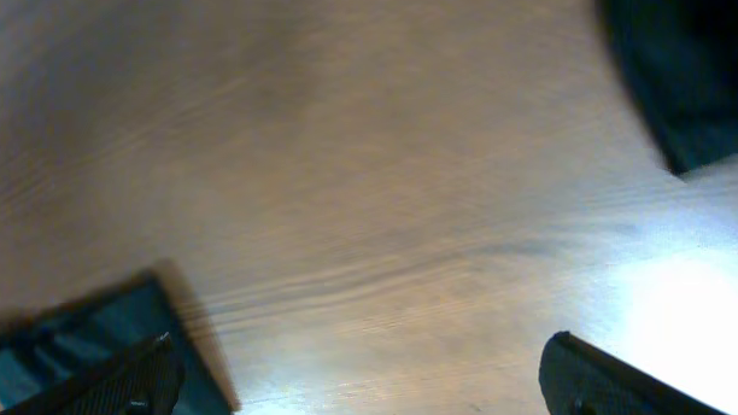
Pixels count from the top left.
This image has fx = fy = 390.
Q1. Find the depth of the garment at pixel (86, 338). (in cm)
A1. 36 centimeters

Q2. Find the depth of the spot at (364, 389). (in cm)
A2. 31 centimeters

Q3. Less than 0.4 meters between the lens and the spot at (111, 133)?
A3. yes

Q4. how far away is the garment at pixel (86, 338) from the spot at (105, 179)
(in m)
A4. 0.16 meters

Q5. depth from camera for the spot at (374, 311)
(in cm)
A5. 29 centimeters

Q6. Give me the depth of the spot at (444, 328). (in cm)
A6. 28 centimeters

